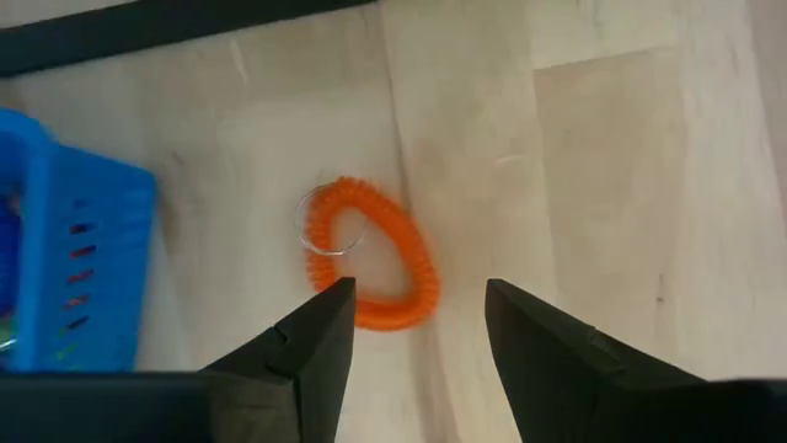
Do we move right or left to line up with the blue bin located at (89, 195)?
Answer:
left
